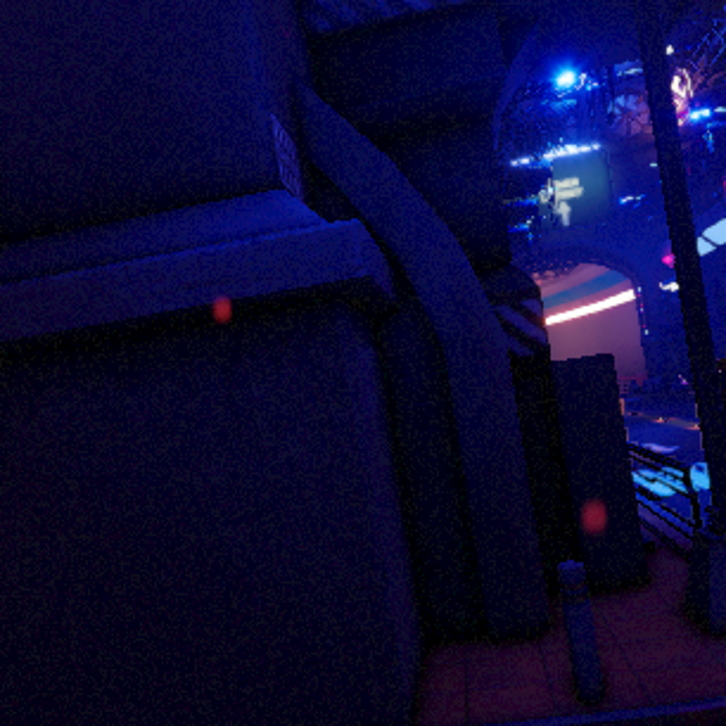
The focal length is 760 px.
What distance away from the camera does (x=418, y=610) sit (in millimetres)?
7610

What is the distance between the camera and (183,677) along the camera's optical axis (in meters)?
6.00

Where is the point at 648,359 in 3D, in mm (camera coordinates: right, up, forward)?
(22308, 154, 58576)

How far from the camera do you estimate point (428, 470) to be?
7879 mm

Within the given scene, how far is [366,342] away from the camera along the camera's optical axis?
7018 millimetres

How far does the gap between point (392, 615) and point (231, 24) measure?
5.04m

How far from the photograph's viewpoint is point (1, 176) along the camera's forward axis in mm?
6817

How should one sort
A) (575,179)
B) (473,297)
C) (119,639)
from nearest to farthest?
1. (119,639)
2. (473,297)
3. (575,179)

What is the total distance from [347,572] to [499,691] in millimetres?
1749

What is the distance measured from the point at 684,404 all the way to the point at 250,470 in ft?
122

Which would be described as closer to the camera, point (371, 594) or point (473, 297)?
point (371, 594)

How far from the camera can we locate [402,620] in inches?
248

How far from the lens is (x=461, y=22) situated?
9.58 metres

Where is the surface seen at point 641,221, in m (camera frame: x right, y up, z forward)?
(20.62, 10.28, 56.02)

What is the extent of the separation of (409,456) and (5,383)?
12.7 ft

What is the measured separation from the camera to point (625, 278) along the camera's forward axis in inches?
2483

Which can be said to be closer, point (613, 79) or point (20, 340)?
point (20, 340)

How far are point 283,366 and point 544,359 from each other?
14.4ft

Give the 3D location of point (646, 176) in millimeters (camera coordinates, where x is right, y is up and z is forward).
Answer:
(20938, 13575, 56080)

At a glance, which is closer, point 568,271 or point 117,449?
point 117,449

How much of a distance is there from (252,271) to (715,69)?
57.2 m

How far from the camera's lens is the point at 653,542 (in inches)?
391

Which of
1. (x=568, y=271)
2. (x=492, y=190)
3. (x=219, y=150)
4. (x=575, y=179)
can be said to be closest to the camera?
(x=219, y=150)
